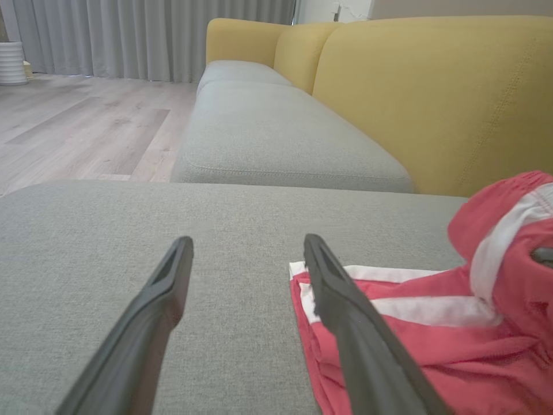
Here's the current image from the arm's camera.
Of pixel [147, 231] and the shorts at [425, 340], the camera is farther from pixel [147, 231].
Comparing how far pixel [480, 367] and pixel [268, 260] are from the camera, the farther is pixel [268, 260].
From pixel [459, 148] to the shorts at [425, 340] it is 558 millimeters.
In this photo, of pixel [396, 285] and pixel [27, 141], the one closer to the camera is pixel [396, 285].
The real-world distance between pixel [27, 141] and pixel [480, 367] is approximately 1932 millimeters.
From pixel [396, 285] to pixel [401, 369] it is 219 millimeters.
